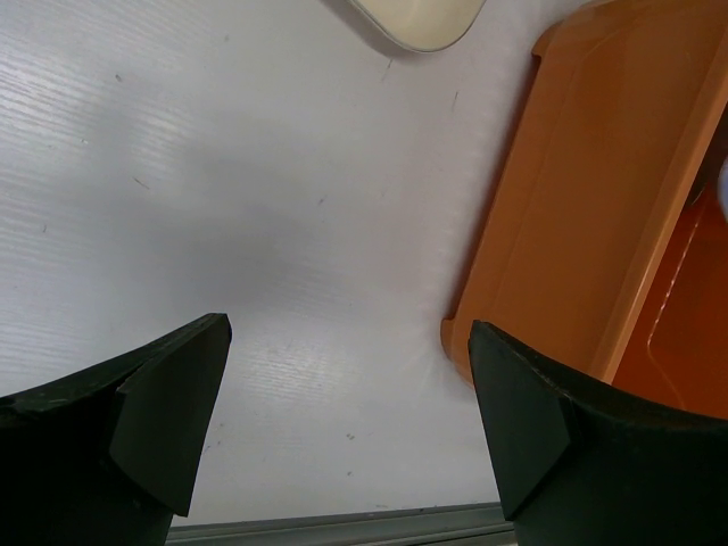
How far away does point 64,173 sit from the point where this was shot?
Around 24.1 cm.

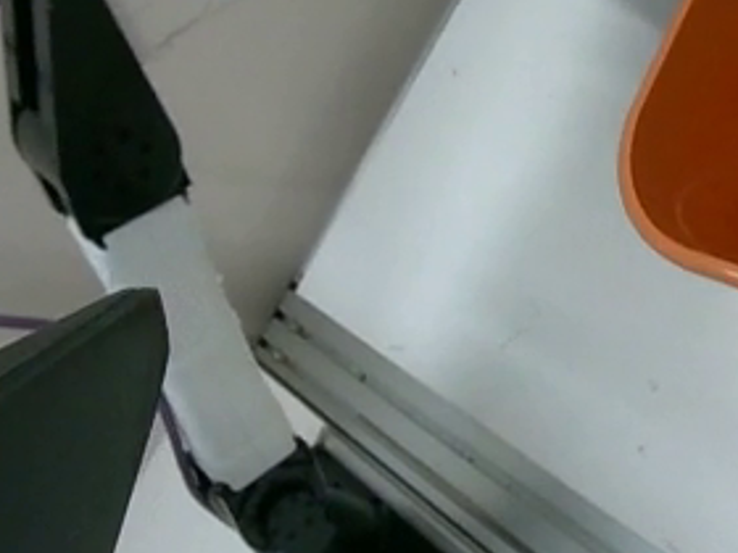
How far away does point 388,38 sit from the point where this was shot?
Around 98.4 cm.

